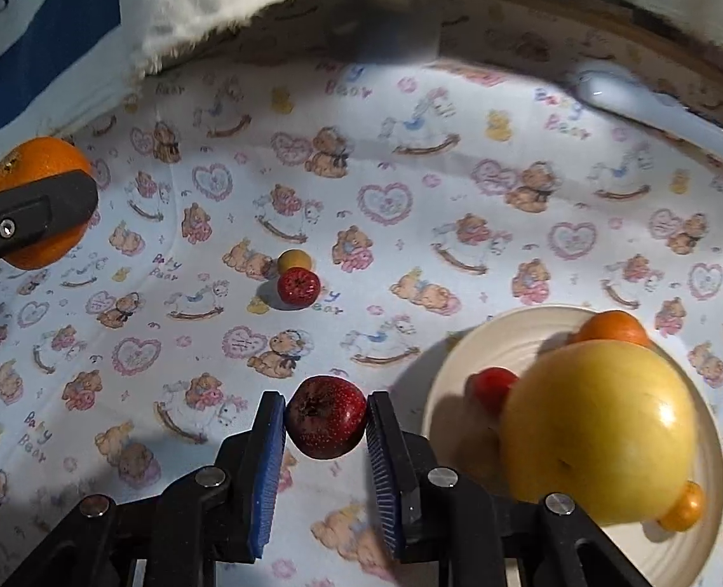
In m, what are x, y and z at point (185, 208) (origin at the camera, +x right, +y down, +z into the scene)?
(-0.143, -0.071, 0.291)

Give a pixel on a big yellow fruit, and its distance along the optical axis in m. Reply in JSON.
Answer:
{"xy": [597, 432], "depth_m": 0.106}

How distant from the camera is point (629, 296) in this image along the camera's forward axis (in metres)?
0.25

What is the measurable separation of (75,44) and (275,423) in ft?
0.82

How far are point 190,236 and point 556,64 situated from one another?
0.33 meters

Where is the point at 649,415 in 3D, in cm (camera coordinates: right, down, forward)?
(9.9, 4.0, 10.1)

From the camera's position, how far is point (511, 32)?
0.814 ft

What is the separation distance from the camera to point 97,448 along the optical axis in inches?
6.62

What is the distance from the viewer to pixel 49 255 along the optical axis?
0.330ft

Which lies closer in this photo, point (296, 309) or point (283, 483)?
point (283, 483)

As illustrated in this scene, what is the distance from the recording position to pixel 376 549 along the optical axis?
14.6 cm

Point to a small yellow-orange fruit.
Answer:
(682, 509)

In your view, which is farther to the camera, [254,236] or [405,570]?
[254,236]

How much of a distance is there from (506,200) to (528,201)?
0.049ft

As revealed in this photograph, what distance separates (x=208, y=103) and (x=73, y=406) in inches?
8.56

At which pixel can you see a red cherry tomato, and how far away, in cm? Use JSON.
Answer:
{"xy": [491, 385], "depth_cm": 19.0}

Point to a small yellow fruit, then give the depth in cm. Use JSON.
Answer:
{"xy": [294, 259], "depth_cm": 26.4}

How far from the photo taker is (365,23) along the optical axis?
0.632 feet

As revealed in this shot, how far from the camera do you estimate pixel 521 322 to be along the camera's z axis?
22.1 centimetres

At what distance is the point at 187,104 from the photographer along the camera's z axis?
23.0 cm

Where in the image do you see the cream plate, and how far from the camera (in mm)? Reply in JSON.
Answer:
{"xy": [446, 381], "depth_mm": 189}

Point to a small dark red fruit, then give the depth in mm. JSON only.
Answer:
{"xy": [327, 425], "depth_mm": 106}

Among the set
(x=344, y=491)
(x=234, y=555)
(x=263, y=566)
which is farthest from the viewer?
(x=344, y=491)
